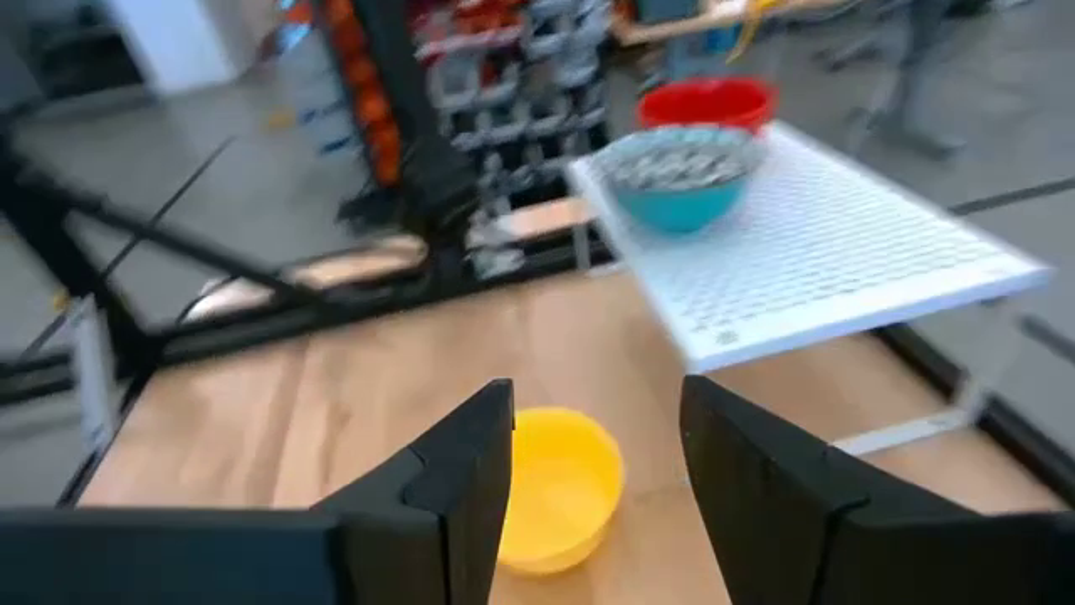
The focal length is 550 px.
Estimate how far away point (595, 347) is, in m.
0.534
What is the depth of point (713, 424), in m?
0.087
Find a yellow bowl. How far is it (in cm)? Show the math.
Pixel: (565, 451)
Edges: (554, 572), (573, 411)
Size in the image = √((573 - 554)² + (572 - 411)²) = 162 px
Real size ≈ 11.0 cm
Distance from the camera = focal length · real size / size in the image = 550 · 11.0 / 162 = 37.3 cm
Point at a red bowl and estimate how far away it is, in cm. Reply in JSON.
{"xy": [726, 101], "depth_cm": 53.6}
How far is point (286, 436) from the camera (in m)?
0.502
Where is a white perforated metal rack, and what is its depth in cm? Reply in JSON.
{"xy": [833, 259], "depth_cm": 35.8}
